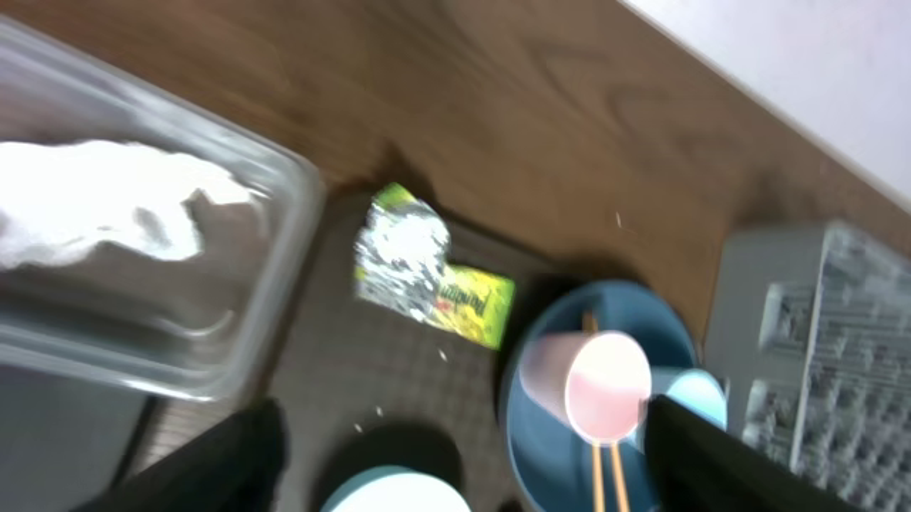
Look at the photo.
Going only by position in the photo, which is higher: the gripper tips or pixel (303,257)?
In the photo, pixel (303,257) appears higher than the gripper tips.
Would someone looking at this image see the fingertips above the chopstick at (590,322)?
No.
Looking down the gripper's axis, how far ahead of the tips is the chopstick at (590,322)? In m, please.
Something like 0.27 m.
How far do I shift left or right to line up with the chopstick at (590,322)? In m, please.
About 0.12 m to the right, I think.
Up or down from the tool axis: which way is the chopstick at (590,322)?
You'd move down.
